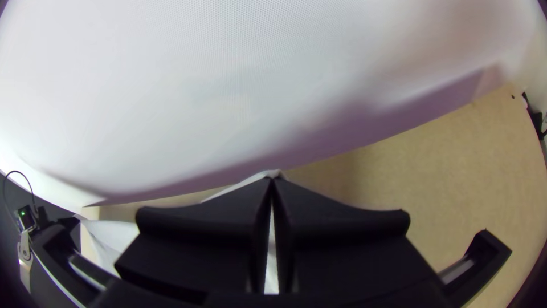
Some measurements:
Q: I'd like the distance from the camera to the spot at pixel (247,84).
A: 0.138 m
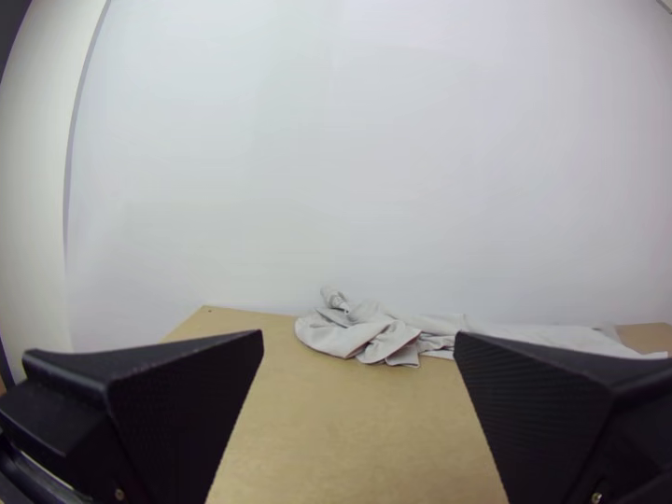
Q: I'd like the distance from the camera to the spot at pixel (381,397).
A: 0.339 m
